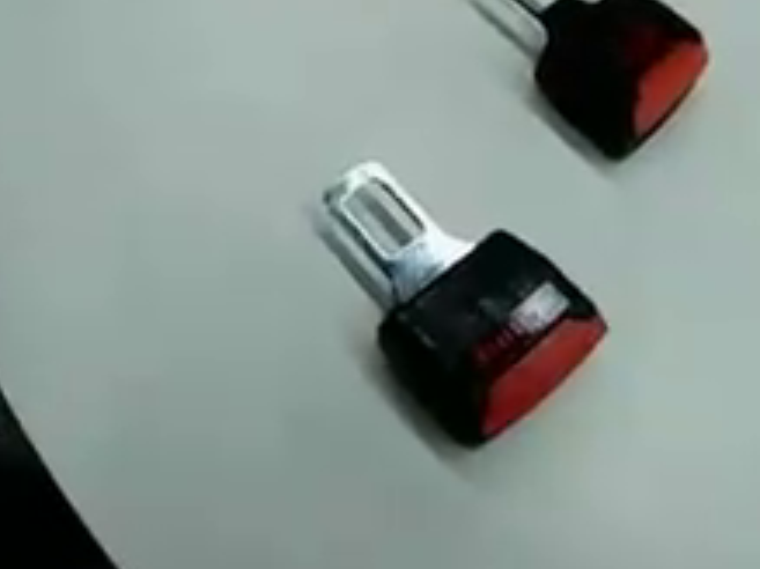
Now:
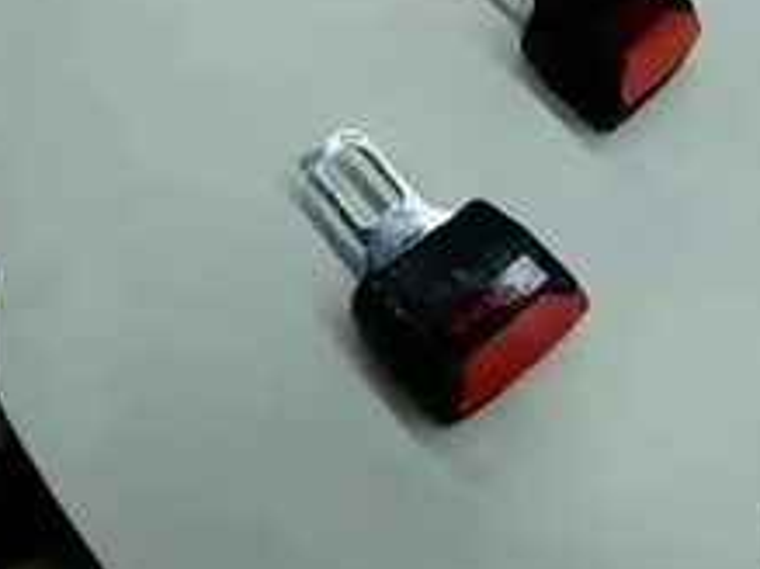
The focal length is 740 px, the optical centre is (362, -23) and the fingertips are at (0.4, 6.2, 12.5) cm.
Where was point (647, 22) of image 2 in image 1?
[658, 53]
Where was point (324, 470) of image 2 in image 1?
[351, 494]
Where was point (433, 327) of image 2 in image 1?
[462, 356]
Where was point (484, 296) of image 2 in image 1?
[508, 324]
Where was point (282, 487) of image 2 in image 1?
[309, 511]
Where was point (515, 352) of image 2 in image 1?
[537, 376]
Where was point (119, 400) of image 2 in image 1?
[143, 429]
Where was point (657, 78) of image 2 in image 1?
[667, 106]
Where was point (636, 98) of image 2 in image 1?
[648, 127]
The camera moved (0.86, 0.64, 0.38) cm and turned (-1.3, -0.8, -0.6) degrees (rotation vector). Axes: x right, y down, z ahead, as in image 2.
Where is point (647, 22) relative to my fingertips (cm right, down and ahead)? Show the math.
Match in image 1: (658, 53)
Lens distortion: too large to triangulate
Estimated depth ≈ 23.6 cm
Right of the camera ≈ 9.6 cm
Down from the camera ≈ 1.5 cm
Offset = (right, down, depth) - fingertips = (9.6, 1.5, 23.6) - (0.4, 6.2, 12.5) = (9.2, -4.7, 11.1) cm
Is that point where the fingertips would close? no
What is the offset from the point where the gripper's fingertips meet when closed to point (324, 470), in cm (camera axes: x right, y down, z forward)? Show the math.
Match in image 1: (351, 494)
Lens distortion: too large to triangulate
Estimated depth ≈ 16.8 cm
Right of the camera ≈ -1.0 cm
Down from the camera ≈ 13.4 cm
Offset = (right, down, depth) - fingertips = (-1.0, 13.4, 16.8) - (0.4, 6.2, 12.5) = (-1.4, 7.2, 4.3) cm
Is that point where the fingertips would close? no
